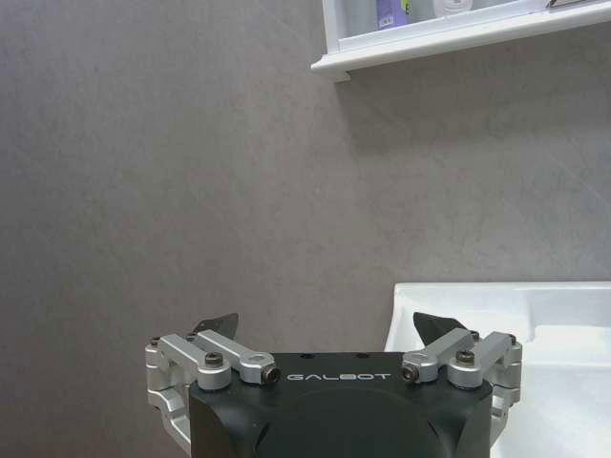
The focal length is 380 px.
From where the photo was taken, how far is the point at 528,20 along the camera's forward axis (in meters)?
0.438

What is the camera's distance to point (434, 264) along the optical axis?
2.172ft

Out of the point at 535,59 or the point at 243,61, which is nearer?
the point at 535,59

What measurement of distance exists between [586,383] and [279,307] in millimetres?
524

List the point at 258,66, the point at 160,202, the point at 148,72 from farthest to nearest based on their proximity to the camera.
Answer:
the point at 160,202 > the point at 148,72 > the point at 258,66

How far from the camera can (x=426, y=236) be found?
25.71 inches

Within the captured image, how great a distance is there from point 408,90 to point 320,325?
47.2 cm

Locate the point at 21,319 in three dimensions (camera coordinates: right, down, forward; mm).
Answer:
(-817, 244, 1059)

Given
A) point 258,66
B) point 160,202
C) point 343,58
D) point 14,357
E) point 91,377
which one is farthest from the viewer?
point 14,357

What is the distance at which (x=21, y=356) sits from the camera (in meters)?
1.105

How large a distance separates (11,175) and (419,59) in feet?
3.221

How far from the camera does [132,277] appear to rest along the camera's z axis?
35.03 inches

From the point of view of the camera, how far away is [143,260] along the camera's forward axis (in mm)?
866

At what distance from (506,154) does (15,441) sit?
164.6cm

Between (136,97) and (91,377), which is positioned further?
(91,377)

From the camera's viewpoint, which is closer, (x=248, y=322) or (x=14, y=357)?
(x=248, y=322)

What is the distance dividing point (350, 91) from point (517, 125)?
0.267m

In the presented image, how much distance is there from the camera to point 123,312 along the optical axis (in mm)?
928

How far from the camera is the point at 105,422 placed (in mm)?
1066

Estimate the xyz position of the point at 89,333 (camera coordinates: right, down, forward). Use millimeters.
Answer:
(-580, 265, 987)

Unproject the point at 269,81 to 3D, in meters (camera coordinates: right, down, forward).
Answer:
(-0.067, -0.273, 0.669)

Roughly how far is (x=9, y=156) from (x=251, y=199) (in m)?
0.657

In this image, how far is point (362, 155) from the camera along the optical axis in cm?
65.1
